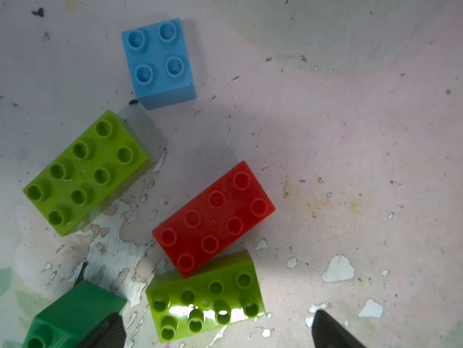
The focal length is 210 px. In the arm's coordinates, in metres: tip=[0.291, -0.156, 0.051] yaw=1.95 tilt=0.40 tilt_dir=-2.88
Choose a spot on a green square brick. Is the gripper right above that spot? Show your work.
Green square brick: pixel (63, 323)
Spot straight below the gripper: (215, 292)
Gap right in the picture ≈ -0.075 m
Gap up in the picture ≈ -0.008 m
Picture right, in the arm's axes = (cos(yaw), sin(yaw)) = (cos(1.95), sin(1.95)) = (-0.370, 0.929)
Picture up, in the arm's axes = (-sin(yaw), cos(yaw)) = (-0.929, -0.370)
Move = gap right · picture right + gap up · picture up = -0.075 · (-0.370, 0.929) + (-0.008) · (-0.929, -0.370) = (0.035, -0.067) m
New position = tip + move = (0.291, -0.156) + (0.035, -0.067) = (0.326, -0.223) m
Length of the move = √(0.035² + (-0.067)²) = 0.076 m
Lined up (within 0.02 m)? 0.076 ≥ 0.02, so no
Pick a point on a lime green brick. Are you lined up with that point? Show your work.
Lime green brick: pixel (106, 160)
Spot straight below the gripper: (215, 292)
Gap right in the picture ≈ -0.058 m
Gap up in the picture ≈ 0.068 m
Picture right, in the arm's axes = (cos(yaw), sin(yaw)) = (cos(1.95), sin(1.95)) = (-0.370, 0.929)
Picture up, in the arm's axes = (-sin(yaw), cos(yaw)) = (-0.929, -0.370)
Move = gap right · picture right + gap up · picture up = -0.058 · (-0.370, 0.929) + 0.068 · (-0.929, -0.370) = (-0.042, -0.079) m
New position = tip + move = (0.291, -0.156) + (-0.042, -0.079) = (0.249, -0.235) m
Length of the move = √((-0.042)² + (-0.079)²) = 0.089 m
Lined up (within 0.02 m)? 0.089 ≥ 0.02, so no
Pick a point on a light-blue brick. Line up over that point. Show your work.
Light-blue brick: pixel (154, 45)
Spot straight below the gripper: (215, 292)
Gap right in the picture ≈ -0.031 m
Gap up in the picture ≈ 0.123 m
Picture right, in the arm's axes = (cos(yaw), sin(yaw)) = (cos(1.95), sin(1.95)) = (-0.370, 0.929)
Picture up, in the arm's axes = (-sin(yaw), cos(yaw)) = (-0.929, -0.370)
Move = gap right · picture right + gap up · picture up = -0.031 · (-0.370, 0.929) + 0.123 · (-0.929, -0.370) = (-0.103, -0.074) m
New position = tip + move = (0.291, -0.156) + (-0.103, -0.074) = (0.188, -0.230) m
Length of the move = √((-0.103)² + (-0.074)²) = 0.127 m
Lined up to begin with (within 0.02 m)? 0.127 ≥ 0.02, so no
